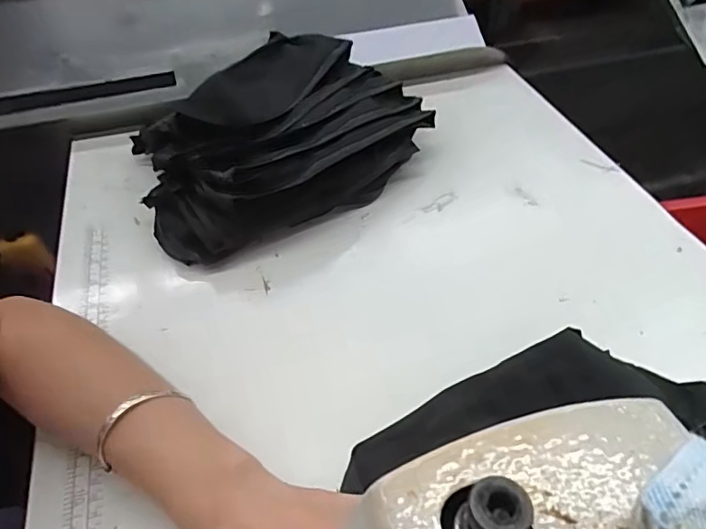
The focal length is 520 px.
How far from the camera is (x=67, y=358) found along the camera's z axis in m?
0.31

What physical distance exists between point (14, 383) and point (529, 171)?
0.45m

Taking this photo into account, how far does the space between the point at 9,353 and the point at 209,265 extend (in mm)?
161

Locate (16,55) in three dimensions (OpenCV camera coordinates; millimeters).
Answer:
(-499, -310, 773)

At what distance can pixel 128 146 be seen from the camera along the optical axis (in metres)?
0.57

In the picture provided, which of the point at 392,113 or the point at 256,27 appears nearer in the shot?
the point at 392,113

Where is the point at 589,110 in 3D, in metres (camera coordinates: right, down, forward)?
(0.855, -0.558, 1.899)

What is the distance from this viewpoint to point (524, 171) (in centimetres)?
50.4

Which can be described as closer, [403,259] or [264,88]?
[403,259]

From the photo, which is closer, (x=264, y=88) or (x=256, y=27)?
(x=264, y=88)

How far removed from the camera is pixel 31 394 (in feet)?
1.02

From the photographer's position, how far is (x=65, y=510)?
0.996 feet

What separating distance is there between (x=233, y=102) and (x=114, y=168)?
0.481 ft

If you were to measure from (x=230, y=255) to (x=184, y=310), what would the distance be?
5.8cm

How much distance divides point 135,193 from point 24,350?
235mm

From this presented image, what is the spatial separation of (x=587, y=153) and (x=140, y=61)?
2.005ft

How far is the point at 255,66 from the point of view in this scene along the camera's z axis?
572 millimetres

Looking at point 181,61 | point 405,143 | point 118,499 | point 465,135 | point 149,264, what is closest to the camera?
point 118,499

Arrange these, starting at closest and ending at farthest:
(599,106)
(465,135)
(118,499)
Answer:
(118,499)
(465,135)
(599,106)

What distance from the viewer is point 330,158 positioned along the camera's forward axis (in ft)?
1.48

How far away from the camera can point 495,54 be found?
2.198ft

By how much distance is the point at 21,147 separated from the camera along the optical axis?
2.626 ft

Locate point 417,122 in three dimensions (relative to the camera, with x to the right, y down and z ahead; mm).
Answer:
(63, -140, 513)
